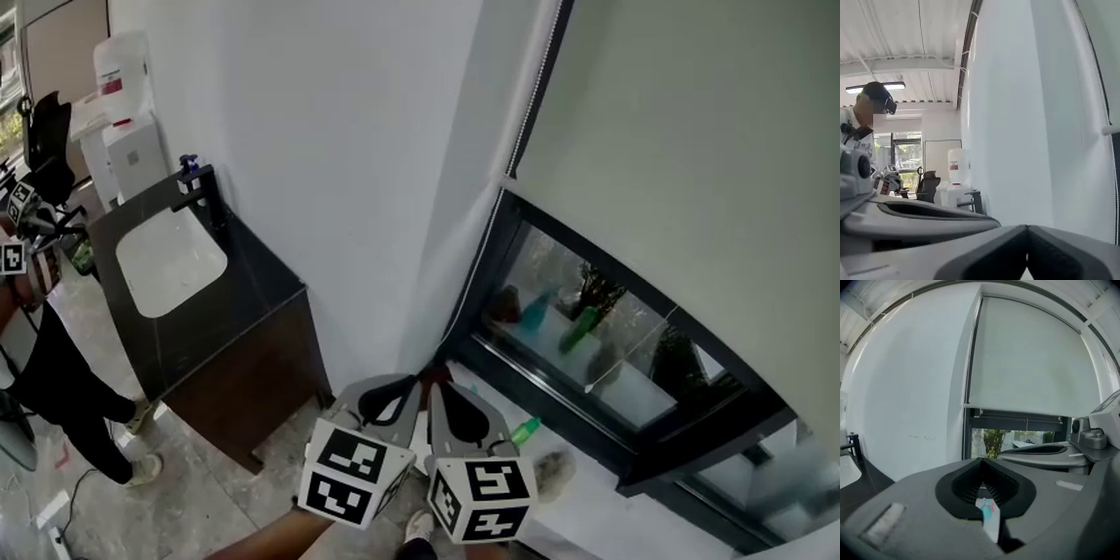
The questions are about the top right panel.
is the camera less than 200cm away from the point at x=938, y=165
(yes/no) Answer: no
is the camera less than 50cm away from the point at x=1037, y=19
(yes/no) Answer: yes
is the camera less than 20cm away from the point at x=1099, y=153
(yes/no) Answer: no
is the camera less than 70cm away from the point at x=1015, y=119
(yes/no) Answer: yes
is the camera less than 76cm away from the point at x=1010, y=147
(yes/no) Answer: yes
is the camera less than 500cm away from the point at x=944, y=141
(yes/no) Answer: yes
